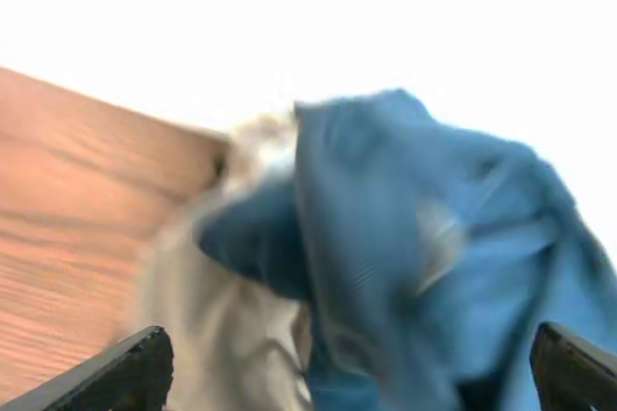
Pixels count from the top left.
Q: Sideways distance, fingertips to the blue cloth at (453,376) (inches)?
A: right 1.7 in
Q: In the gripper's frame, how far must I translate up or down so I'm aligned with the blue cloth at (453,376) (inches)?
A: down 2.0 in
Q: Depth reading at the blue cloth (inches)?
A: approx. 5.8 in
